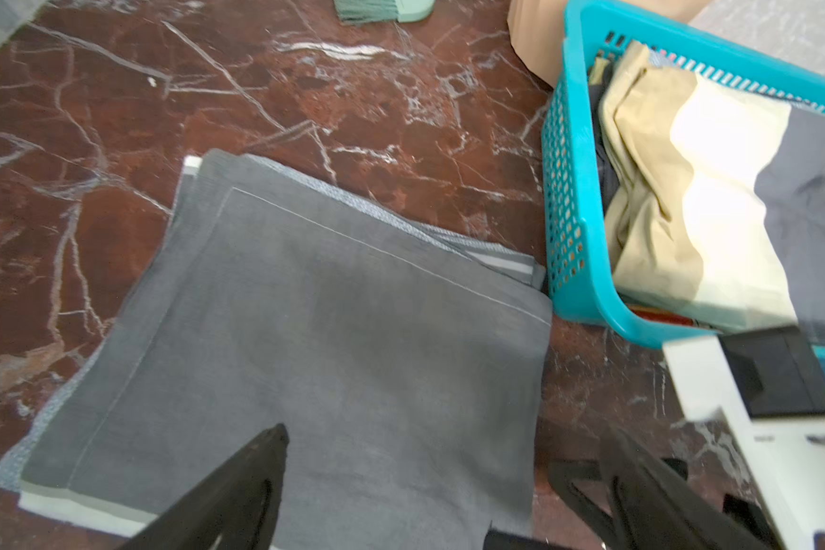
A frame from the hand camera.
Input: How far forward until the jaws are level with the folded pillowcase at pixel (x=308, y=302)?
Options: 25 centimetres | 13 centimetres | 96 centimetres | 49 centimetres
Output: 13 centimetres
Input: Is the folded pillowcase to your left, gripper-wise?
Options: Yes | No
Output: Yes
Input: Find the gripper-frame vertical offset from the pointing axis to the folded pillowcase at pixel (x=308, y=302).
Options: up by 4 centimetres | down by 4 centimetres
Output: down by 4 centimetres
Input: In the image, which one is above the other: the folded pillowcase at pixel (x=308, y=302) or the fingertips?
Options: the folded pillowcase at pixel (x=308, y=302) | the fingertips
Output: the folded pillowcase at pixel (x=308, y=302)
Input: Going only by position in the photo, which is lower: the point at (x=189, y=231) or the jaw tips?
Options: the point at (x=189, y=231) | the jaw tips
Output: the jaw tips
